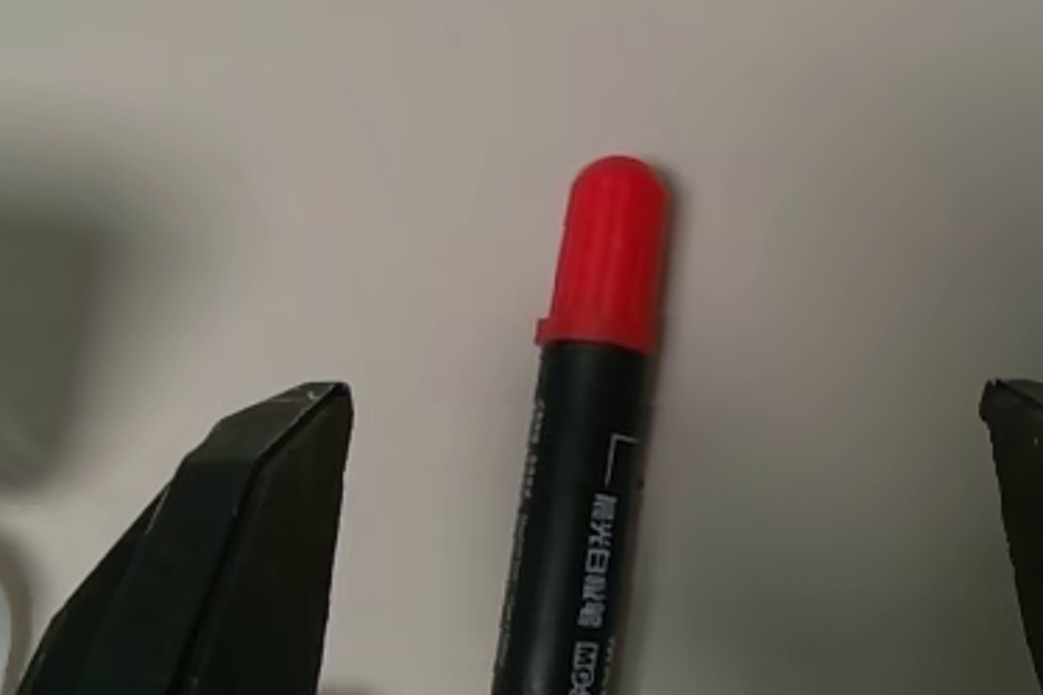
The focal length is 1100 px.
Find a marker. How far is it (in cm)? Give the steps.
Position in the image: (595, 339)
Edge pixels: (522, 487), (638, 502)
Size in pixels = sqrt((638 - 522)^2 + (502 - 487)^2) = 117 px
Actual size ≈ 1.9 cm
Distance = focal length * actual size / size in pixels = 1100 * 1.9 / 117 = 17.9 cm
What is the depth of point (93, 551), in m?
0.198
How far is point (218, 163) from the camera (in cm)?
20.8
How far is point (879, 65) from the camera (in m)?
0.193
